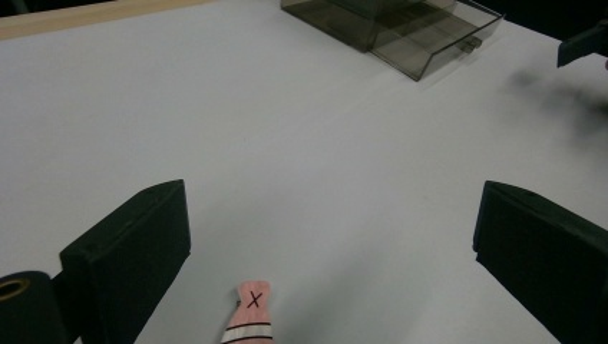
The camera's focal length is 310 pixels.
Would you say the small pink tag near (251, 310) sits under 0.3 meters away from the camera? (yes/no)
Yes.
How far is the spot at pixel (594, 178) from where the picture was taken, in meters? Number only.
0.257
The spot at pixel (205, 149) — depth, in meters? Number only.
0.212
